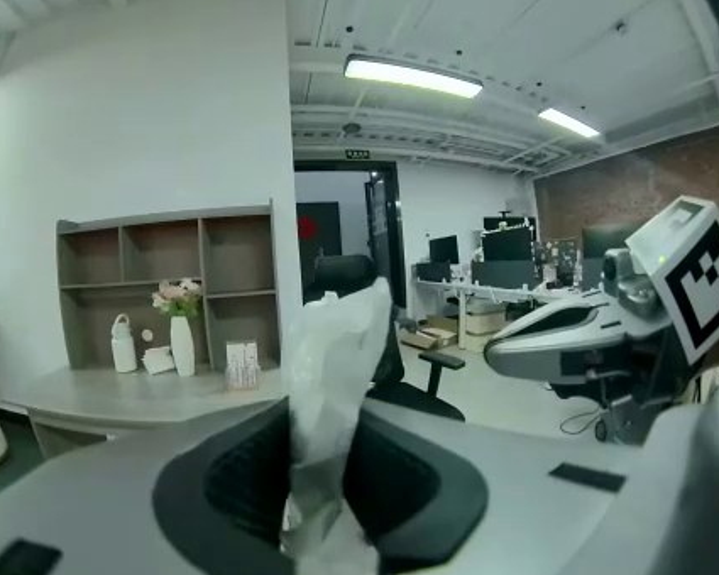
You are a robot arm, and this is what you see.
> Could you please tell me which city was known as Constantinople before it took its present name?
Istanbul was formerly known as Constantinople.
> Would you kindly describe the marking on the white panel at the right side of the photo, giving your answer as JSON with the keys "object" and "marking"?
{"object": "white panel", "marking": "black and white blocky square pattern"}
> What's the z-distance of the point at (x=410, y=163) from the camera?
3.69 m
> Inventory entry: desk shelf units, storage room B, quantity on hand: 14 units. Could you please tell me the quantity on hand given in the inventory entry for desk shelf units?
The quantity on hand is 14 units.
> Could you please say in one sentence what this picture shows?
The picture shows an office seen past a dark gripper holding a crumpled, whitish piece of material, with a shelved desk on the left, and workstations and a robotic device on the right.
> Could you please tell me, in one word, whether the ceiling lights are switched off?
No
